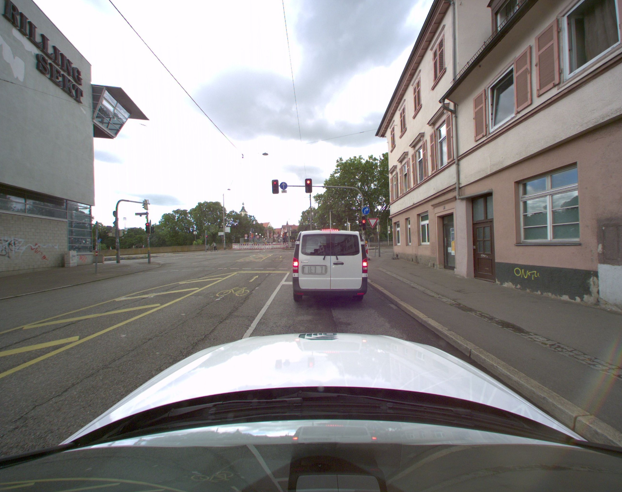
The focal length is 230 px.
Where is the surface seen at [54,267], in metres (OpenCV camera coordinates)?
(-17.29, 1.45, 16.09)

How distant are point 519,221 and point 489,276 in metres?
2.29

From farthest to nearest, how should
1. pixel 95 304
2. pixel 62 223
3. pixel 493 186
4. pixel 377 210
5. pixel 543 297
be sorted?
pixel 377 210
pixel 62 223
pixel 493 186
pixel 95 304
pixel 543 297

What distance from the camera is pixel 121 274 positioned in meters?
13.2

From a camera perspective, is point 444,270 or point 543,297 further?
point 444,270

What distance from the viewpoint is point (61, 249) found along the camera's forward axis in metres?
16.6

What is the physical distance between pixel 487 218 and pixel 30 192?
2423 centimetres

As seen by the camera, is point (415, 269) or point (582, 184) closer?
point (582, 184)

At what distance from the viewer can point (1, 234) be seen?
12848 millimetres

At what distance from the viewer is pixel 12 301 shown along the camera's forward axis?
23.9 feet

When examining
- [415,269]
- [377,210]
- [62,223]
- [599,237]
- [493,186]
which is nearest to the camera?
[599,237]

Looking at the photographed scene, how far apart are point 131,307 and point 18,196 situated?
15.5 m

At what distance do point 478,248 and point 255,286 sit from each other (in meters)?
8.39

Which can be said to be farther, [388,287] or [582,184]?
[388,287]

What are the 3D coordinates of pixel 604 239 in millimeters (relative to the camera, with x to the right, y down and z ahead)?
(5958, -139, 4659)

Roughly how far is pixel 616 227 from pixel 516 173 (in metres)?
2.76

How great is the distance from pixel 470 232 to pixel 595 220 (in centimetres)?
411

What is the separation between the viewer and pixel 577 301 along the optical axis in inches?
202

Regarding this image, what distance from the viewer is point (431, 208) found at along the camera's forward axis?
11842 mm

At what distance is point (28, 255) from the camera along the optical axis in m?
14.3

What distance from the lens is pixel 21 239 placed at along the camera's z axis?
13.9 metres

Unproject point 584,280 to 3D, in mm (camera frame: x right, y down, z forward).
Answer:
(5963, 734, 5001)

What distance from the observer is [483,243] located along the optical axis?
27.6ft
